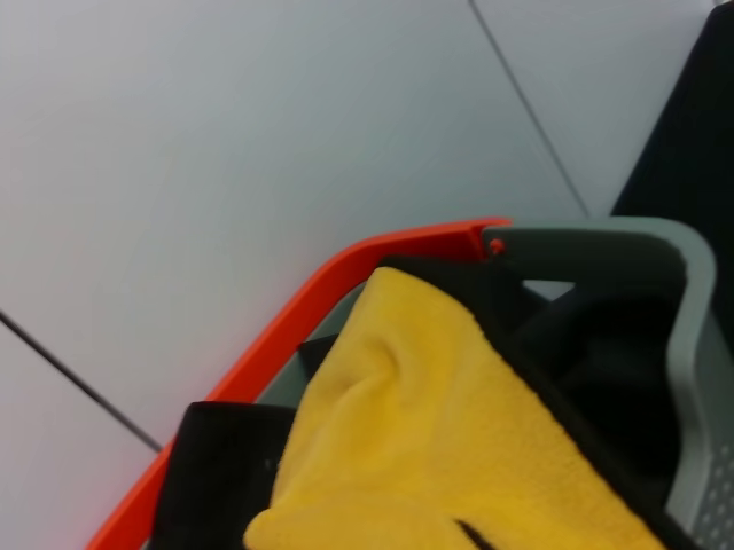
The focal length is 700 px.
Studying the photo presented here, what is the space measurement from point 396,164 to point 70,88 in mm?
124

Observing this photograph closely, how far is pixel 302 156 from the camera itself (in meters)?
0.257

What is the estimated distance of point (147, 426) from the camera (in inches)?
8.61

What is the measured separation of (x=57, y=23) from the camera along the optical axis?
21.0 centimetres

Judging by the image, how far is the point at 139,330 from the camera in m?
0.219

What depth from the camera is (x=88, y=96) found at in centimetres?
21.5

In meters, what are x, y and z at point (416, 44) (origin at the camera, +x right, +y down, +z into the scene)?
(0.024, -0.098, 0.292)

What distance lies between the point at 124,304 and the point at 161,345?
0.057 feet

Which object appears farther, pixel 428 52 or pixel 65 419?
pixel 428 52

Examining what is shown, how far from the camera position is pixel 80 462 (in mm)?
210

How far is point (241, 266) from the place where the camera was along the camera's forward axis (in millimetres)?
240

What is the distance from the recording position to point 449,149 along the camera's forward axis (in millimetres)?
299

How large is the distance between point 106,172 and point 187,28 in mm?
57

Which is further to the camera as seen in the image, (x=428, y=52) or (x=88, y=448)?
(x=428, y=52)

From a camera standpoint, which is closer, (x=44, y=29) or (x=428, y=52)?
(x=44, y=29)

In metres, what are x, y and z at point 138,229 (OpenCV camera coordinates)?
(-0.070, -0.015, 0.221)

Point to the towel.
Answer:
[435,448]

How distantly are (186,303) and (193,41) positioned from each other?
87 millimetres
